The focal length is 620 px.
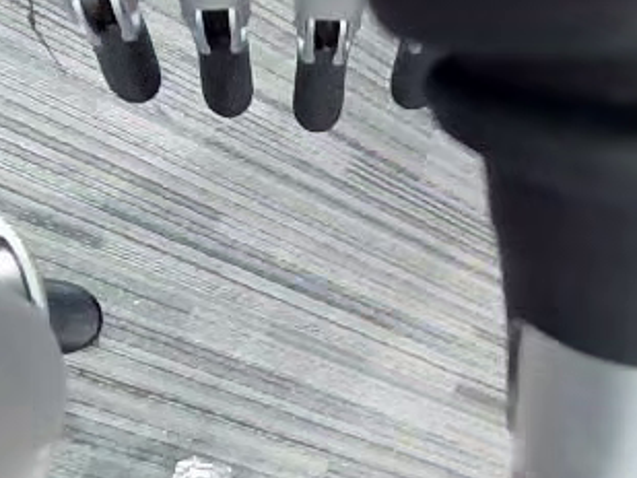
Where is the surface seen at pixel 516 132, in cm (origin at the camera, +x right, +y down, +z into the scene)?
(2.2, -1.2, 7.1)

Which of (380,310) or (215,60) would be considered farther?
(380,310)

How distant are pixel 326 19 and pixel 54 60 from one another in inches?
19.56

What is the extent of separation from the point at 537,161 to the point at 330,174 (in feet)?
1.974

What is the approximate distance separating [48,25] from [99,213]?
0.585ft

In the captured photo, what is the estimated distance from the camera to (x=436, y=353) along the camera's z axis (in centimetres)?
69.6

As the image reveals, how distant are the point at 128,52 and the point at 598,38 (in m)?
0.130

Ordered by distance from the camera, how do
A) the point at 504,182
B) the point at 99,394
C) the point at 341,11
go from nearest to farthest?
the point at 504,182 → the point at 341,11 → the point at 99,394

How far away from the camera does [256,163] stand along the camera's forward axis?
0.639m

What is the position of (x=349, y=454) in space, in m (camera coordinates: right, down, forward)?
(0.031, 0.226, 0.646)

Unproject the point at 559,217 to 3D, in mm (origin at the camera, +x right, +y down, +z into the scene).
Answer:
(28, -2, 73)

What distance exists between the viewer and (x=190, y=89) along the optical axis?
24.50 inches

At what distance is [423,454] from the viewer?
26.73 inches

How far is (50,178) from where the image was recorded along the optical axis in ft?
1.858

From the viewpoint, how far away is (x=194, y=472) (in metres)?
0.586

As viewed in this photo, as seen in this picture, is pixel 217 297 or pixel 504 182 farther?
pixel 217 297

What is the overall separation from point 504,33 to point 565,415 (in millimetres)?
53

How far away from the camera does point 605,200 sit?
0.225 feet

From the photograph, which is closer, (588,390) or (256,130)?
(588,390)

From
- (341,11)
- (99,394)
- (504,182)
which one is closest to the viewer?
(504,182)

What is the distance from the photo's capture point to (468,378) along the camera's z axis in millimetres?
708

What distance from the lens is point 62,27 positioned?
0.584 m

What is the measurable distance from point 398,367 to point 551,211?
2.046ft
